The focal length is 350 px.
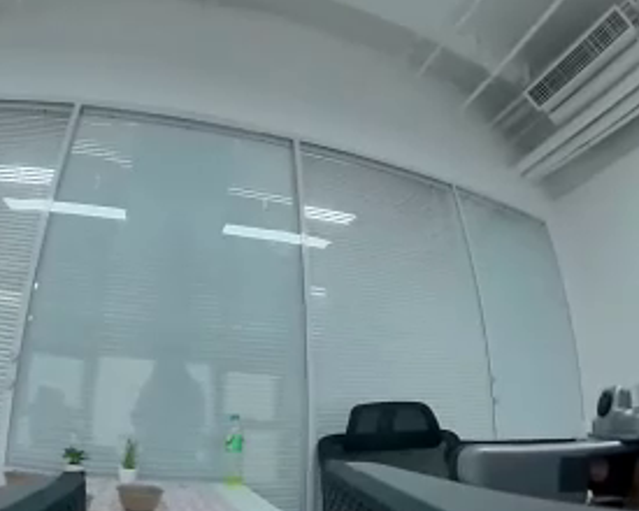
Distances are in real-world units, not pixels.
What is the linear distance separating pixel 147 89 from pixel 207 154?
0.510 meters

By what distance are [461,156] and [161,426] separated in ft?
8.276

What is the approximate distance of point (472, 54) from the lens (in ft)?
8.405

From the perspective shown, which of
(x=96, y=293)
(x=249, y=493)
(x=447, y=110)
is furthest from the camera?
(x=447, y=110)

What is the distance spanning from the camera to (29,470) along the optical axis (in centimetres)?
73.6

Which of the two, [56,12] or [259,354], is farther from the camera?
[56,12]

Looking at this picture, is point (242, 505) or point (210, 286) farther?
point (210, 286)

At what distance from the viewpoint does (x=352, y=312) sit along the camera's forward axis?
62.23 inches

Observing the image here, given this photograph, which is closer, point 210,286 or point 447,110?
point 210,286

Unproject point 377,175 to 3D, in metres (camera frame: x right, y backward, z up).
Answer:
(0.333, -2.041, 0.448)

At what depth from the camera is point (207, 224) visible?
4.650ft

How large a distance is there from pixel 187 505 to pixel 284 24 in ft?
9.176

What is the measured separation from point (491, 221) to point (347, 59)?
1.463m

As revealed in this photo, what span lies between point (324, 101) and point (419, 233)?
94.8cm

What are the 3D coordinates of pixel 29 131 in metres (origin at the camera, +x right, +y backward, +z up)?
(-1.266, -1.195, 0.624)

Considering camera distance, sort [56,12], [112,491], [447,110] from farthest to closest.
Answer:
[447,110] > [56,12] > [112,491]

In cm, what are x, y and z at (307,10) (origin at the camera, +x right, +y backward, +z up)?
(1.6, -235.3, 177.2)

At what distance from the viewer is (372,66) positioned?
2.536m

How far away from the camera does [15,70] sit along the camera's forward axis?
4.130ft

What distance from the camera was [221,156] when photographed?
1.601 m

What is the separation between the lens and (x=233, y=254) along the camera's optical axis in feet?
4.648

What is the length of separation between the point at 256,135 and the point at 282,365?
1.144 metres

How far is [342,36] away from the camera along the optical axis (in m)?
2.563
